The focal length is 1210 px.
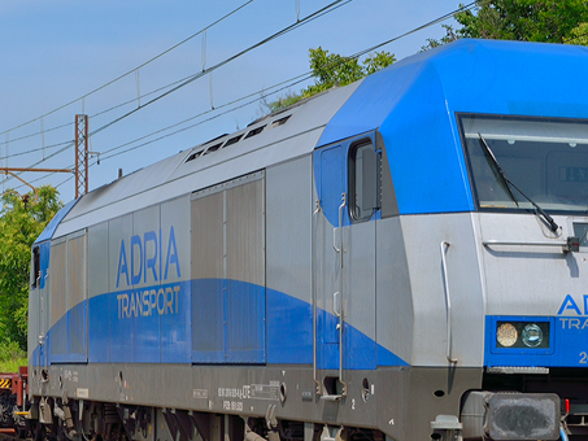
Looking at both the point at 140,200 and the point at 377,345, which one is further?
the point at 140,200

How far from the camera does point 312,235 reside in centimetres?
1107

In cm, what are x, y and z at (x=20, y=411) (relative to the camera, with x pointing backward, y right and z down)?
(-2296, -517, 361)

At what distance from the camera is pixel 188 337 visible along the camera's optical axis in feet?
45.7

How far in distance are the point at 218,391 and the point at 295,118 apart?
3070 mm

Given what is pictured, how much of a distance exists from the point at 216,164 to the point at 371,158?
399 cm

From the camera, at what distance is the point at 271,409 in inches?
461

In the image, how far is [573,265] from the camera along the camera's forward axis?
30.2 ft

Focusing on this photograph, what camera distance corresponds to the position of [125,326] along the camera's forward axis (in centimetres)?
1629

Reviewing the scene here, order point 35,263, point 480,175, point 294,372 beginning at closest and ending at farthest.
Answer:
point 480,175, point 294,372, point 35,263

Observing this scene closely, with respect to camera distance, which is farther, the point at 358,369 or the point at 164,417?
the point at 164,417

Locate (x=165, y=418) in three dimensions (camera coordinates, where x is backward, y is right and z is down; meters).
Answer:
(-15.35, -1.62, 2.49)

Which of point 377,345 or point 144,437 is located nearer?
point 377,345

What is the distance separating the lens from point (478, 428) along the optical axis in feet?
28.9

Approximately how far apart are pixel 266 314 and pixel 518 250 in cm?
353

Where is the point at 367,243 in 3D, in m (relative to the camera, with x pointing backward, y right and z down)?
(-10.01, 0.61, 0.19)

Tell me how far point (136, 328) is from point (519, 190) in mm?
7630

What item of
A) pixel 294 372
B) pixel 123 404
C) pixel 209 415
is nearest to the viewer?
pixel 294 372

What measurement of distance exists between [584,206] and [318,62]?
29097 millimetres

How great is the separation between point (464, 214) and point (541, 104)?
4.47 feet

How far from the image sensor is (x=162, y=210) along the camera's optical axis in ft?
49.5

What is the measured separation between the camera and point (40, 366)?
20.8 m

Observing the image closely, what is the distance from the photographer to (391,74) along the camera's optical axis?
10.7 m
